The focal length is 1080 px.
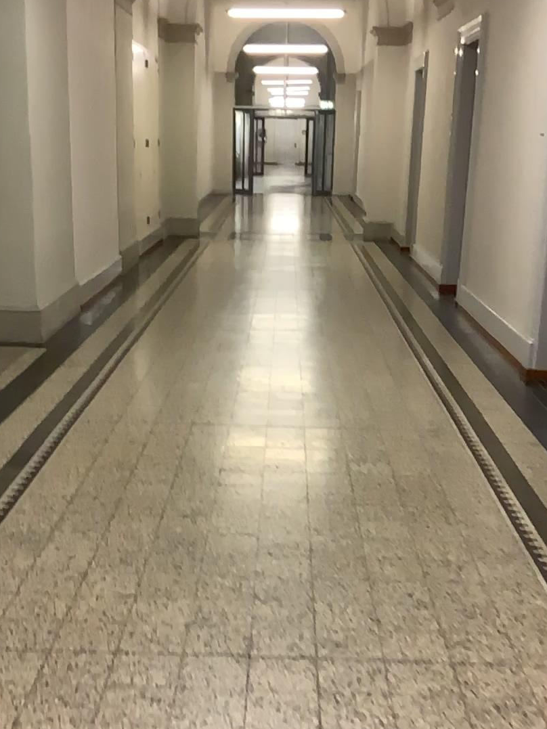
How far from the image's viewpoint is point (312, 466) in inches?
195

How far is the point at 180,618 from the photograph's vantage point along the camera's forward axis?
341 cm

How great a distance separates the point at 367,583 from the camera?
12.2 feet

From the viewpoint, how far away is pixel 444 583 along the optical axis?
12.3ft

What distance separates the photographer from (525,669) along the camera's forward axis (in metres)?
3.14

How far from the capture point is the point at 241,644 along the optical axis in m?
3.25

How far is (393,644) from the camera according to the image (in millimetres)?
3276

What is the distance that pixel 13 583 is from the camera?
3.63 m
